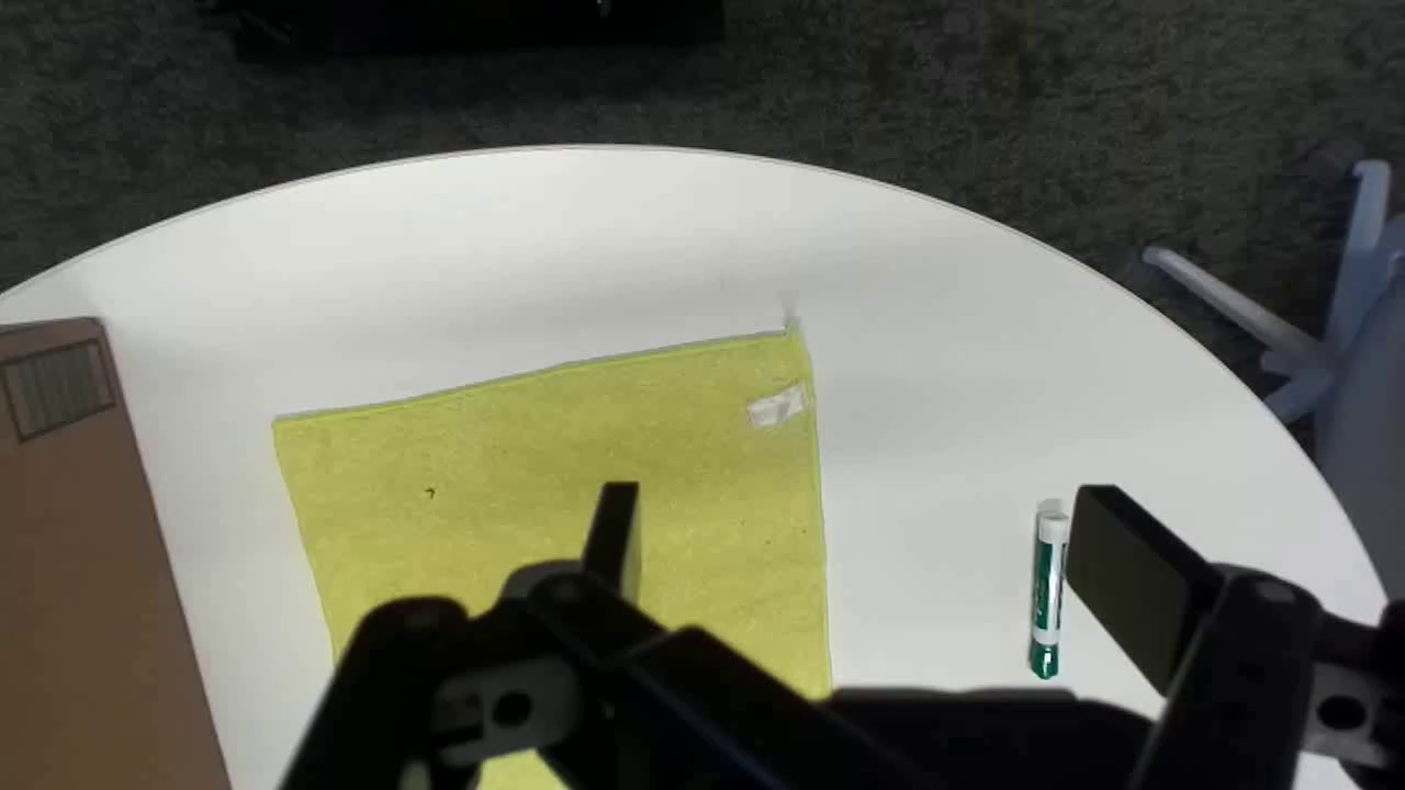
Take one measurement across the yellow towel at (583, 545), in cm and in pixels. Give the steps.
True size ~ 31.4 cm
Endpoints: (317, 586), (819, 510)
Size in pixels = sqrt((819 - 317)**2 + (586 - 510)**2) = 508 px
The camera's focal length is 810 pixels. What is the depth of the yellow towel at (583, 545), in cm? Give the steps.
Depth = focal length * true size / size in pixels = 810 * 31.4 / 508 = 50.1 cm
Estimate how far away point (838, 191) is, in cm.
47.3
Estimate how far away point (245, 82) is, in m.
1.176
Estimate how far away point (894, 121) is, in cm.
122.3
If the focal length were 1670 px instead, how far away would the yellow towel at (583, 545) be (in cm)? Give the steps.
Depth = focal length * true size / size in pixels = 1670 * 31.4 / 508 = 103.2 cm
